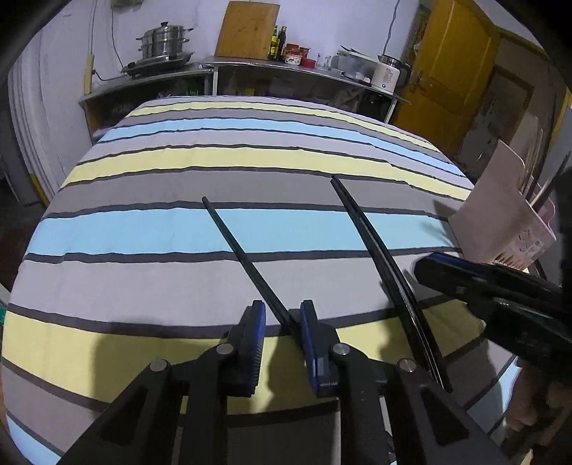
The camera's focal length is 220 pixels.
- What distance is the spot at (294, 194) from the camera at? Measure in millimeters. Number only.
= 195
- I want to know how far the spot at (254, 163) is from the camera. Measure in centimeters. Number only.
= 21.6
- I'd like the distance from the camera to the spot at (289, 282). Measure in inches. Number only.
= 5.6
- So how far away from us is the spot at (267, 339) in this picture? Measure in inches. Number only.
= 4.6
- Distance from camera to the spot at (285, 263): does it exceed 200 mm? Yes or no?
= no
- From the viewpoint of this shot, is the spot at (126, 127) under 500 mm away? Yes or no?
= yes
